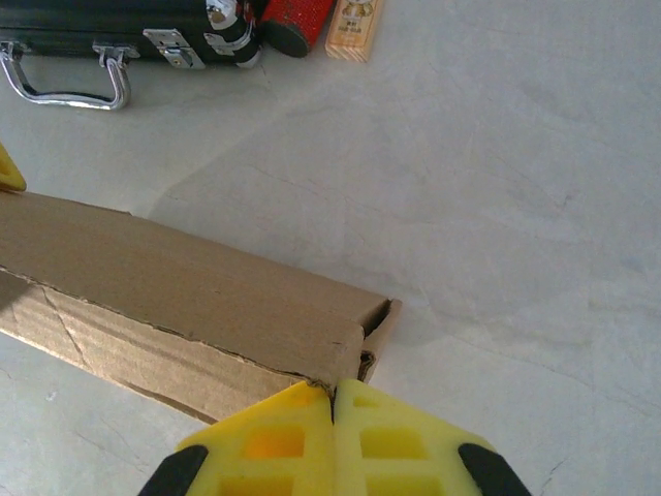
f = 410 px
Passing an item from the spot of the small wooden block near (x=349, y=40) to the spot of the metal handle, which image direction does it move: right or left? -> Left
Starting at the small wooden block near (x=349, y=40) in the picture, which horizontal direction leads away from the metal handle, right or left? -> Right
